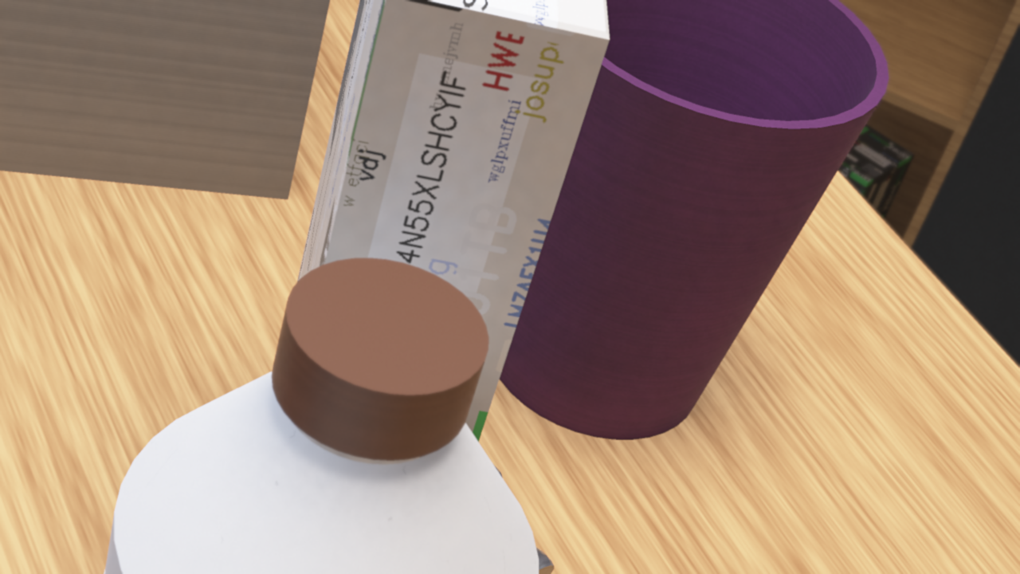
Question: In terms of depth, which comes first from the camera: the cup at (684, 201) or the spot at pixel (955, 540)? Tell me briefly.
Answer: Should be the cup at (684, 201).

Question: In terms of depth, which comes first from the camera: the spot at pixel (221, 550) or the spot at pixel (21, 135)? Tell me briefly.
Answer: Should be the spot at pixel (221, 550).

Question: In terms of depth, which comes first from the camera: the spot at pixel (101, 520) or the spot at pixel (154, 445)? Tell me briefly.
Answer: Should be the spot at pixel (154, 445).

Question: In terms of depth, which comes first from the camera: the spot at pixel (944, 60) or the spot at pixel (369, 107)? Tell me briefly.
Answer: Should be the spot at pixel (369, 107).

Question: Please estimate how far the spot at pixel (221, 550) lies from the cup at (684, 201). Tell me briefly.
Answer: 18.7 centimetres or so.

